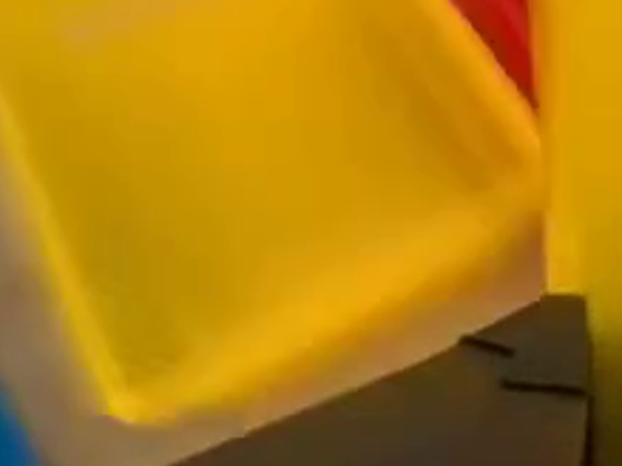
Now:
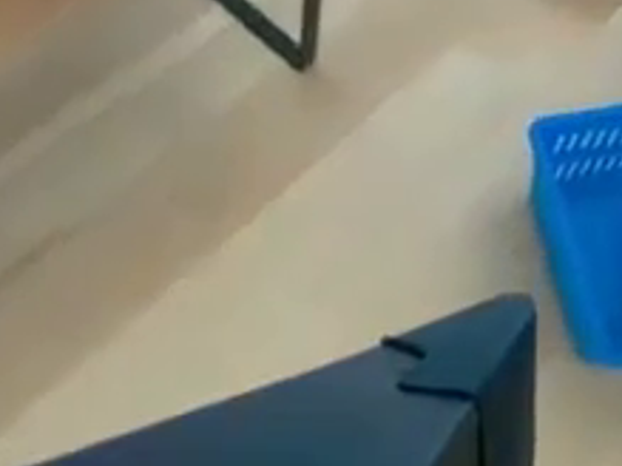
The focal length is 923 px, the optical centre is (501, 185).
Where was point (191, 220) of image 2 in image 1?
out of view
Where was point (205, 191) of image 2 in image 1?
out of view
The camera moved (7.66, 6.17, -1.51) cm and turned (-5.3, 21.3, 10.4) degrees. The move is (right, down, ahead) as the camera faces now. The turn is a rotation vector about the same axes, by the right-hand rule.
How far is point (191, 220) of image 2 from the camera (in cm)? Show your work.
Match in image 1: out of view, so can't triangulate
Estimated depth ~ 41.1 cm
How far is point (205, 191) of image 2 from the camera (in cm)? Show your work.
Match in image 1: out of view, so can't triangulate
Estimated depth ~ 41.8 cm
